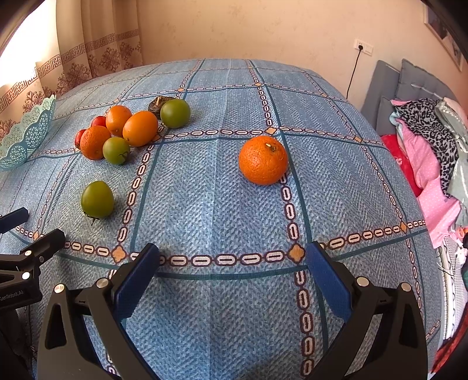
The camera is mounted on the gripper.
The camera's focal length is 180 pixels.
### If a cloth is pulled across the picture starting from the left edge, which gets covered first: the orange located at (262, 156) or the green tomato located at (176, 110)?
the green tomato

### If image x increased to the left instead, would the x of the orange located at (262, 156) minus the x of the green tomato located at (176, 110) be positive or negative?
negative

